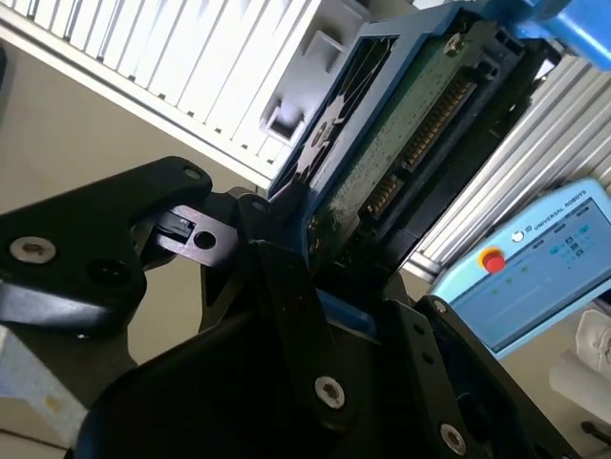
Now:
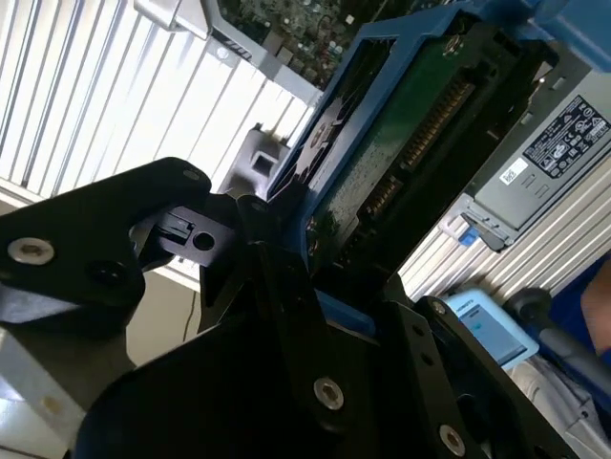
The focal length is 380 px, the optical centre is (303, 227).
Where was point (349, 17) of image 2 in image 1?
out of view
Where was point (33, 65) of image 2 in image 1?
out of view
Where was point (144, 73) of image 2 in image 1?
out of view
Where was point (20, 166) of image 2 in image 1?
[61, 15]
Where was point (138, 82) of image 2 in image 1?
out of view
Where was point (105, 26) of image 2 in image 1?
out of view
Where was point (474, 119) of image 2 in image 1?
moved
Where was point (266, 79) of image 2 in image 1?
out of view
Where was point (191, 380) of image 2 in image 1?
on the gripper
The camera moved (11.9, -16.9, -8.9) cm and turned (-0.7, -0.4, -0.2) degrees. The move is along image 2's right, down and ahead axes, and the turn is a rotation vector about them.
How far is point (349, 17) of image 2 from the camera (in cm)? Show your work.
Match in image 1: out of view, so can't triangulate
Depth by eye ≈ 41.1 cm
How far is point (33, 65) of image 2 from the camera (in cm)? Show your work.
Match in image 1: out of view, so can't triangulate
Depth by eye ≈ 46.1 cm
